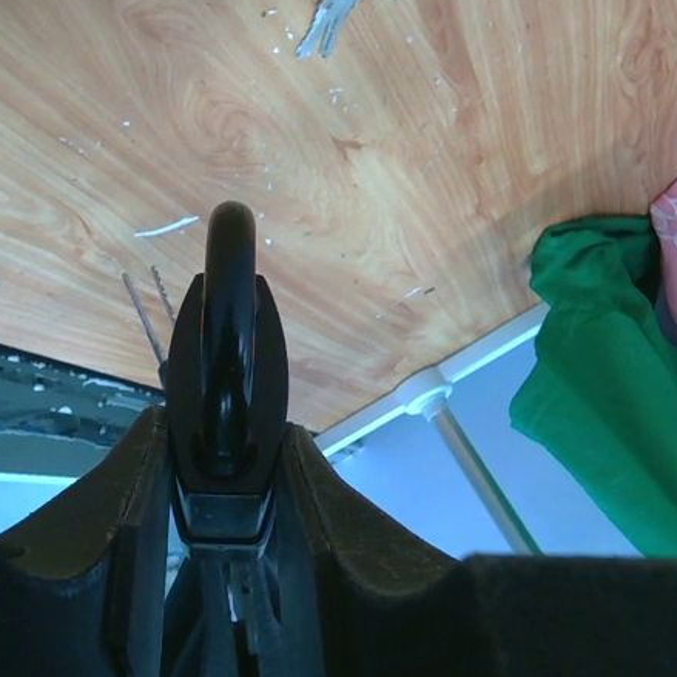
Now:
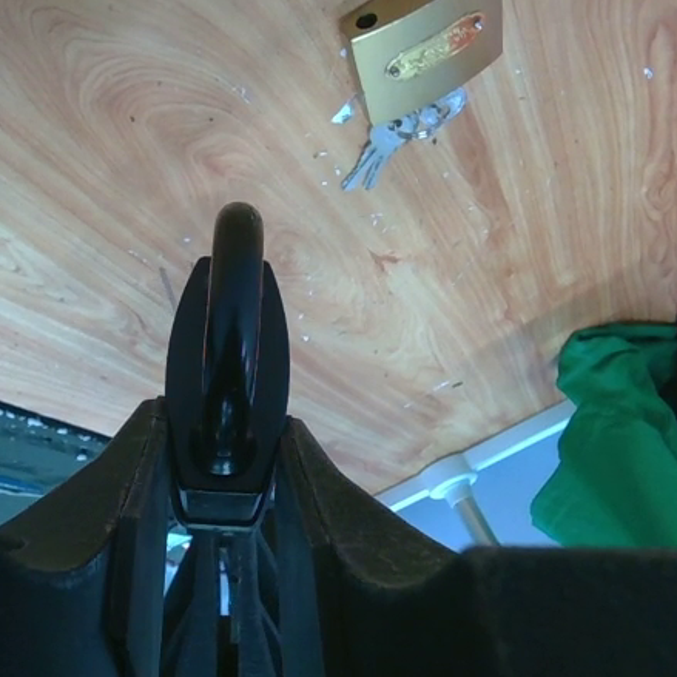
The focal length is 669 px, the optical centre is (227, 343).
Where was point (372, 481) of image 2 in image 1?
[348, 401]
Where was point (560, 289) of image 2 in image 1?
[532, 178]
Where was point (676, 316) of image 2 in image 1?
[648, 208]
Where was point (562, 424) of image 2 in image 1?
[537, 326]
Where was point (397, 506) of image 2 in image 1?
[373, 424]
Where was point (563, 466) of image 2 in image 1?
[541, 364]
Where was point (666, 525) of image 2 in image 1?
[646, 414]
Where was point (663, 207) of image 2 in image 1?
[639, 79]
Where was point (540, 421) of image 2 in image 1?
[514, 327]
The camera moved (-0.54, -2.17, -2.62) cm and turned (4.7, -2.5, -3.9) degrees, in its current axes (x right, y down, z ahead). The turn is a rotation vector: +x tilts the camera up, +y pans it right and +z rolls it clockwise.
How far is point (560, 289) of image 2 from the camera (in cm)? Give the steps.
Match in image 1: (532, 178)
Lens distortion: small
Corrected for the turn = (532, 178) rotated by (-4.7, 2.5, 3.9) degrees = (572, 254)
Disparity in y = 254 − 289 = -35 px
Pixels from centre = 254 − 343 = -89 px
Depth = (focal length × move down − pixels from centre × move ahead) / disparity = (669 × (-2.17) − (-89) × (-2.62)) / (-35) = (-1451.73 − 233.18) / (-35) = -1684.91 / (-35) = 48.1 cm
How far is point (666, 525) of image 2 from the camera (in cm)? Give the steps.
Match in image 1: (646, 414)
Lens distortion: too large to triangulate
Estimated depth ≈ 45.6 cm
